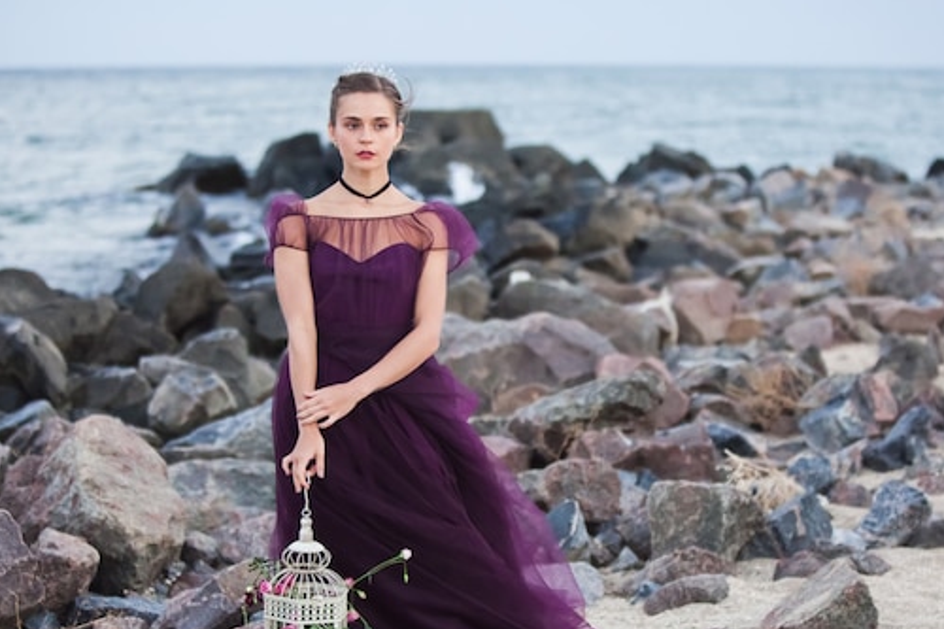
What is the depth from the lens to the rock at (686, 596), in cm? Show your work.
Edges: (644, 601), (729, 585)
Actual size across the line of sight ≈ 36.1 cm
Size in pixels = √((729 - 644)² + (601 - 585)²) = 86 px
Focal length ≈ 1510 px
Depth = focal length × actual size / size in pixels = 1510 × 36.1 / 86 = 633.8 cm
